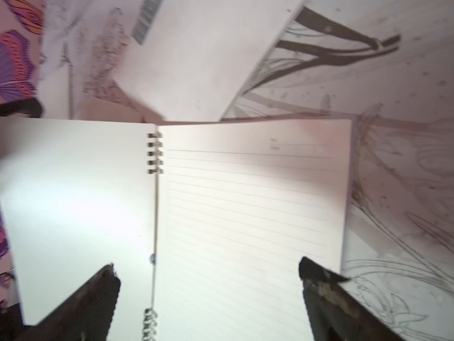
- From the wrist camera, does the lined page at (253, 181) show up left or right of the gripper?
Options: left | right
- right
- The notebook at (204, 206) — how far ahead of the fingertips along the approach axis?
Options: 9.8 centimetres | 6.4 centimetres
- 9.8 centimetres
- Does the extended centerline of the gripper come within 1.5 centimetres of the notebook at (204, 206)?
Options: No | Yes
- No
